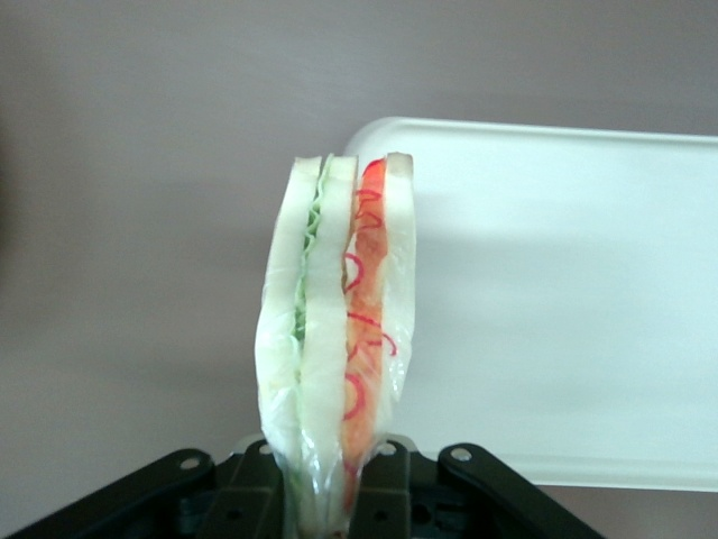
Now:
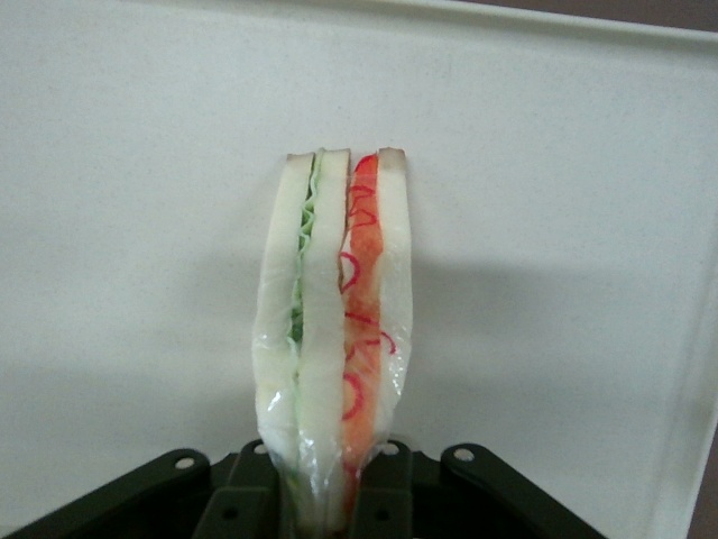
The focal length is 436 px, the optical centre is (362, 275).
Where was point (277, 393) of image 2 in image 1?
moved
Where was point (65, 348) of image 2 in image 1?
[439, 343]
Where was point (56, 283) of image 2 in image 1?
[439, 304]
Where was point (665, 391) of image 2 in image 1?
out of view
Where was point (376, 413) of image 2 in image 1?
moved
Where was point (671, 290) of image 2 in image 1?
out of view
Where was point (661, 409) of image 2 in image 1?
out of view
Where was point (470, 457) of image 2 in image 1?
on the gripper
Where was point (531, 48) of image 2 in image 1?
out of view
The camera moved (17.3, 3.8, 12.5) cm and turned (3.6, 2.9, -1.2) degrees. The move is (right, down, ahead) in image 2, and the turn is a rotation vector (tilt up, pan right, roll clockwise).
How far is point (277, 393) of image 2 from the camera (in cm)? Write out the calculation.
In image 1: it moved, so can't triangulate
Estimated depth ≈ 11.6 cm
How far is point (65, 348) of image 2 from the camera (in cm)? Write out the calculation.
In image 1: (439, 343)
Lens distortion: small
With the camera's turn undone = (439, 343) rotated by (-3.6, -2.9, 1.2) degrees = (415, 372)
Parallax in x = 415 − 65 = 350 px
Pixels from centre = 415 − 362 = 53 px
Depth = (focal length × move right − pixels from centre × move ahead) / parallax = (436 × 17.3 − 53 × 12.5) / 350 = (7542.8 − 662.5) / 350 = 6880.3 / 350 = 19.7 cm
